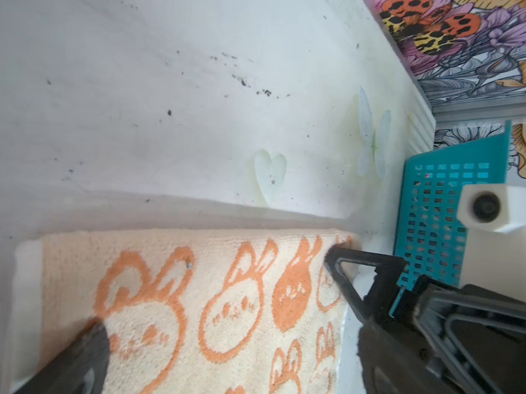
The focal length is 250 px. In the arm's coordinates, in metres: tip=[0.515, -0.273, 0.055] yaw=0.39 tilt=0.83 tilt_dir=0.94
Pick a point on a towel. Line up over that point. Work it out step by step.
Towel: pixel (195, 328)
Where the gripper would land: (181, 306)
Error right in the image ≈ 0.007 m
Error up in the image ≈ -0.014 m
Image right, in the arm's axes = (cos(yaw), sin(yaw)) = (cos(0.39), sin(0.39)) = (0.925, 0.380)
Image up, in the arm's axes = (-sin(yaw), cos(yaw)) = (-0.380, 0.925)
Move = error right · image right + error up · image up = 0.007 · (0.925, 0.380) + (-0.014) · (-0.380, 0.925) = (0.012, -0.010) m
New position = tip + move = (0.515, -0.273) + (0.012, -0.010) = (0.527, -0.283) m
Distance to move = √(0.012² + (-0.010)²) = 0.016 m
Already lined up (within 0.02 m)? 0.016 < 0.02, so yes
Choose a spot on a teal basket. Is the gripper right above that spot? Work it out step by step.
Teal basket: pixel (439, 218)
Where the gripper would land: (181, 306)
Error right in the image ≈ 0.355 m
Error up in the image ≈ 0.004 m
Image right, in the arm's axes = (cos(yaw), sin(yaw)) = (cos(0.39), sin(0.39)) = (0.925, 0.380)
Image up, in the arm's axes = (-sin(yaw), cos(yaw)) = (-0.380, 0.925)
Move = error right · image right + error up · image up = 0.355 · (0.925, 0.380) + 0.004 · (-0.380, 0.925) = (0.327, 0.139) m
New position = tip + move = (0.515, -0.273) + (0.327, 0.139) = (0.842, -0.134) m
Distance to move = √(0.327² + 0.139²) = 0.355 m
Lined up (within 0.02 m)? 0.355 ≥ 0.02, so no
